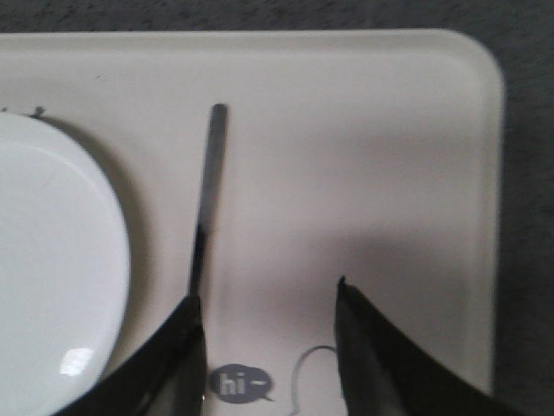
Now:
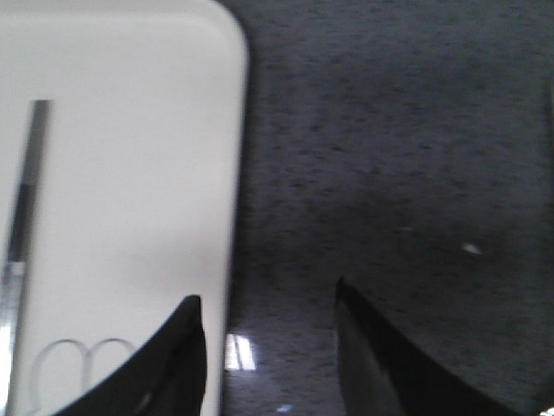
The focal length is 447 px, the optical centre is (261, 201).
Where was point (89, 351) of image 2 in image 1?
hidden
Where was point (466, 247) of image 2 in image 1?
out of view
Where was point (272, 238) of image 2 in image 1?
[529, 262]
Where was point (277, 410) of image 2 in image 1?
out of view
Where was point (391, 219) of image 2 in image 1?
out of view
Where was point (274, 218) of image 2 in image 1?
[530, 243]
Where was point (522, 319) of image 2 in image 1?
out of view
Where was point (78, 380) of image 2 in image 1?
[336, 387]
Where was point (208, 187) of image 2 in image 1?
[462, 209]
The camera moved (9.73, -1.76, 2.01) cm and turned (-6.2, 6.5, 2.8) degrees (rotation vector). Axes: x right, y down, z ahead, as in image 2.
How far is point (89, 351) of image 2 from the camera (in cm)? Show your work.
Same point in image 1: hidden, so can't triangulate
Depth by eye: about 20.6 cm
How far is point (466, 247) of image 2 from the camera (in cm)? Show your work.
Same point in image 1: out of view, so can't triangulate
Depth by eye: about 20.7 cm
